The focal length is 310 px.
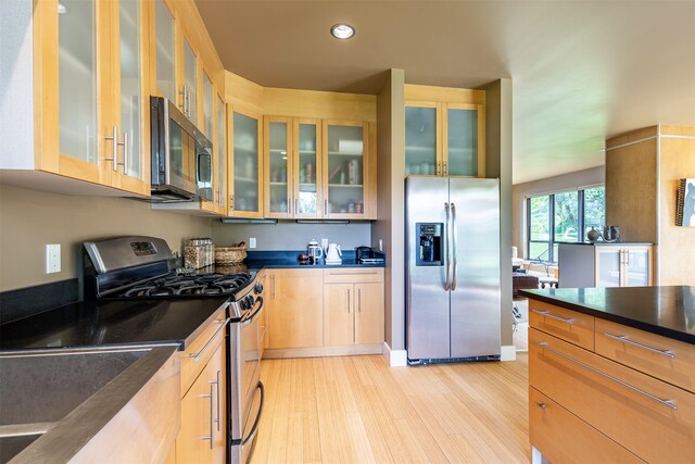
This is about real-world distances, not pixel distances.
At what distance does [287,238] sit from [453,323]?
192 centimetres

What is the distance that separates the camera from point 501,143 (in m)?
2.97

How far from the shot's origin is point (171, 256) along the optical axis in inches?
83.3

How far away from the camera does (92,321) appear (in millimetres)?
1092

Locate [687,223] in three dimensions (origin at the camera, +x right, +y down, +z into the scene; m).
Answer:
(4.45, -0.11, 4.04)

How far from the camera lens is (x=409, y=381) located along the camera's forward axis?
2.52 m

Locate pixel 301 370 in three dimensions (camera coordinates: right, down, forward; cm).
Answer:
(-40, 121, 271)

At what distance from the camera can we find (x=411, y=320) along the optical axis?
2764mm

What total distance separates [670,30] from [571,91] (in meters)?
0.97

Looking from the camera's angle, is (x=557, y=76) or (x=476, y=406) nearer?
(x=476, y=406)

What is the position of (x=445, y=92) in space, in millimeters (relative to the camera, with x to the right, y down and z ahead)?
(1001, -1415, 3150)

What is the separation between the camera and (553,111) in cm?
369

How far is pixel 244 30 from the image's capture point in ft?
7.33

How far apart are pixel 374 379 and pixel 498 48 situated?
9.34 feet

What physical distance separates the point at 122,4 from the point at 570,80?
11.7 ft

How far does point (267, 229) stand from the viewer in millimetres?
3441

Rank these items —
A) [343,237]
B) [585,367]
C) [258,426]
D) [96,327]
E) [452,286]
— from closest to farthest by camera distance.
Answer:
[96,327] < [585,367] < [258,426] < [452,286] < [343,237]

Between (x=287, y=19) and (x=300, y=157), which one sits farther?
(x=300, y=157)

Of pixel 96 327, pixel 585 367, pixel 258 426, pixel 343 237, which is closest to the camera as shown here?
pixel 96 327

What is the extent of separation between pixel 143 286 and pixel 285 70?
215 cm

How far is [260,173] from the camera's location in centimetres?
311

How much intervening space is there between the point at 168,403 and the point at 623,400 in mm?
1508

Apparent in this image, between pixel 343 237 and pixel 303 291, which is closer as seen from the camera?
pixel 303 291
